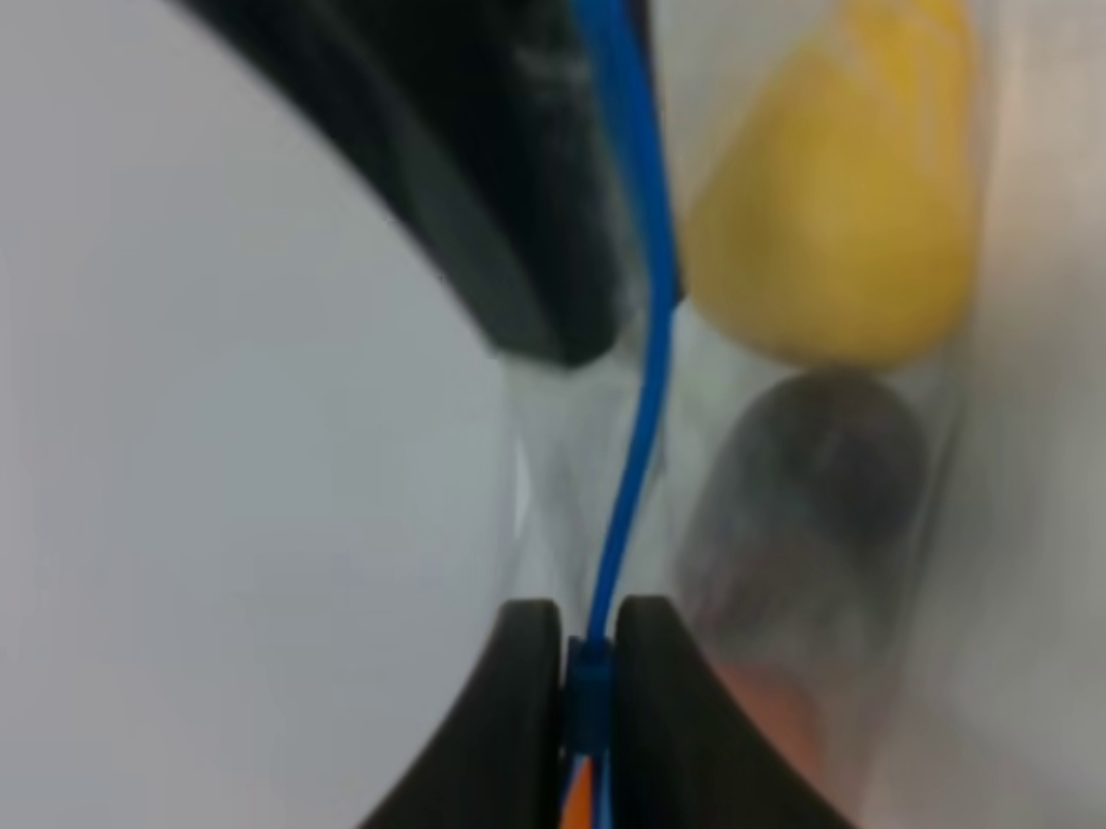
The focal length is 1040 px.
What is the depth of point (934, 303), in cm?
20.2
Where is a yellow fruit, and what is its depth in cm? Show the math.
Pixel: (826, 237)
Endpoints: (707, 183), (973, 183)
Apparent size = 973 − 707 = 266 px
Actual size ≈ 5.1 cm
Distance = focal length × actual size / apparent size = 1040 × 5.1 / 266 = 19.9 cm
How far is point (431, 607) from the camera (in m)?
0.418
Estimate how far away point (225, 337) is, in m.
0.384
